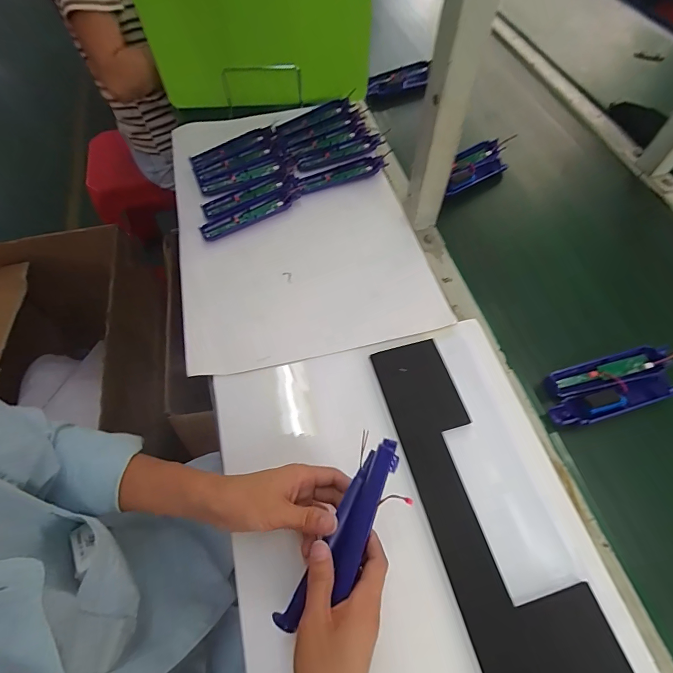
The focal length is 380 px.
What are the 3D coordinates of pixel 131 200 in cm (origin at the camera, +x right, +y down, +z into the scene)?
(-61.0, -40.4, 112.4)

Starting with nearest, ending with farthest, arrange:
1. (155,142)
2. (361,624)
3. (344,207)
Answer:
(361,624) < (344,207) < (155,142)

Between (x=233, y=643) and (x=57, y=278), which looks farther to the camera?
(x=57, y=278)

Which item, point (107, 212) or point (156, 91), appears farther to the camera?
point (107, 212)

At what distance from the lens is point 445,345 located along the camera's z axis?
0.511 metres

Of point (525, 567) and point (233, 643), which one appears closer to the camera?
point (525, 567)

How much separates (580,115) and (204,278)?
81.4 centimetres

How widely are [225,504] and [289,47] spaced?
0.721 metres

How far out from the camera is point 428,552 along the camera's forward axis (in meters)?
0.420

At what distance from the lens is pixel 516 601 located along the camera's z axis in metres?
0.380

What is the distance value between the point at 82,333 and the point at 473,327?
118.3 cm

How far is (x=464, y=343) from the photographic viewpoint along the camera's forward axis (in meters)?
0.510

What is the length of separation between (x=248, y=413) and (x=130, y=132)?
841 millimetres

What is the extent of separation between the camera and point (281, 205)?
0.622 metres

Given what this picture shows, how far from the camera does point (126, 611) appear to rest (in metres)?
0.339

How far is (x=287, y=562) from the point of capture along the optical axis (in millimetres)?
381

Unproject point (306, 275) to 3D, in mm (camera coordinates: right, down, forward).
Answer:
(-45, -93, 572)

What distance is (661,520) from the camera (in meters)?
0.760

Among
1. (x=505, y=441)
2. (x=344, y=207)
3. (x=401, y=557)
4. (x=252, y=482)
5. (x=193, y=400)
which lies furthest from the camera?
(x=193, y=400)

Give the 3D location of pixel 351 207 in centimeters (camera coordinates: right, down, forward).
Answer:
(2.5, -21.4, 62.7)

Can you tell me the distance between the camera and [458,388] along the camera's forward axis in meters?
0.494

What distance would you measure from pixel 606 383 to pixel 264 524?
0.454m

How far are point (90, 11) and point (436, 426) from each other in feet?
3.043
